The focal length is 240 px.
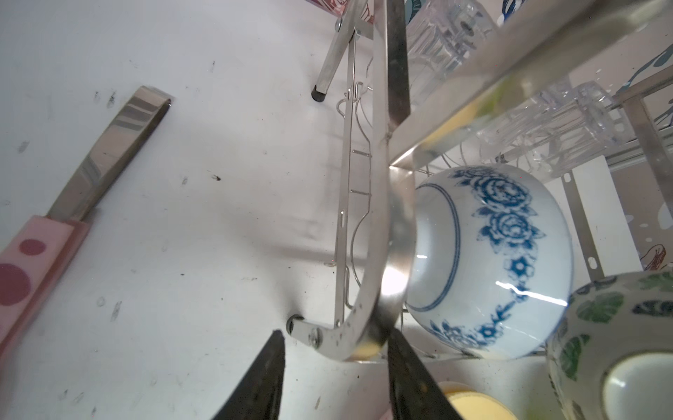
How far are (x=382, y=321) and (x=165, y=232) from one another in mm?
179

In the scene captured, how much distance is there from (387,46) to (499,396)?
339 millimetres

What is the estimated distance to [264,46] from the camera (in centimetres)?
26.7

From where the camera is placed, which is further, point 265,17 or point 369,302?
point 265,17

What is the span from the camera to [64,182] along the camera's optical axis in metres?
0.166

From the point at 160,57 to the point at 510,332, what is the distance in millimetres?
325

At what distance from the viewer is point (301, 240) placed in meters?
0.220

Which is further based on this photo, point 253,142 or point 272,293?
point 253,142

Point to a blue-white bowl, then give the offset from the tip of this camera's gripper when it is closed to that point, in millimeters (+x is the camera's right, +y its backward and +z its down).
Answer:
(491, 261), offset (75, -18, -26)

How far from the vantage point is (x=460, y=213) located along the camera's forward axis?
123mm

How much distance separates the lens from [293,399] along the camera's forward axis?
183 millimetres

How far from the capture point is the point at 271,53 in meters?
0.268

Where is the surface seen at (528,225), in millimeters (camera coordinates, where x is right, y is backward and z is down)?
(91, -111, 9)

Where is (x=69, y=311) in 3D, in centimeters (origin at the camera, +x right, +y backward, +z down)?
(-16.9, -15.0, 6.3)

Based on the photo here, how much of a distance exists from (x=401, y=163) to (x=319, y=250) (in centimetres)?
15.6

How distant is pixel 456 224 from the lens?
0.123 meters

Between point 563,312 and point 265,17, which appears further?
point 265,17

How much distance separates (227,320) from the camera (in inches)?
7.12
